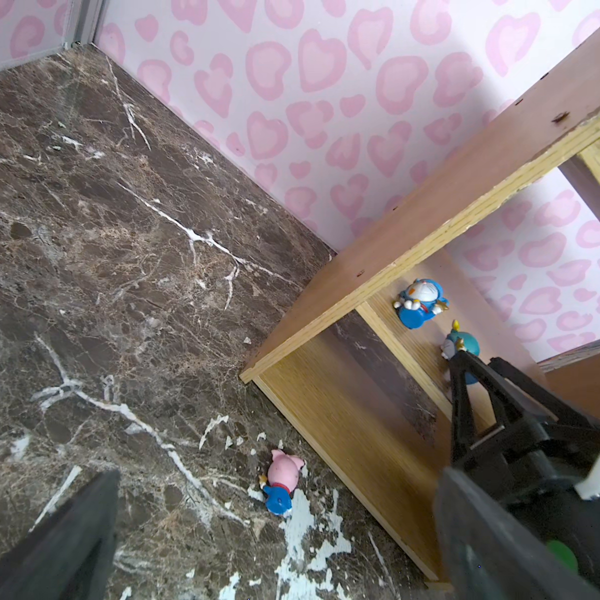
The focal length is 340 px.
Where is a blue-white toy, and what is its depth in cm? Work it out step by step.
Pixel: (422, 301)
Edge pixels: (398, 315), (441, 287)
Size in pixels = √((441 − 398)² + (315 − 287)²) = 51 px
True size ≈ 4.4 cm
Distance from the camera = focal length × true size / size in pixels = 340 × 4.4 / 51 = 29.3 cm
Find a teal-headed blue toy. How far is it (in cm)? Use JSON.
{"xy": [458, 340], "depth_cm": 27.8}
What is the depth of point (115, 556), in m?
0.23
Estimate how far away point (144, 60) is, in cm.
52.9
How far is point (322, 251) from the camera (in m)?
0.61
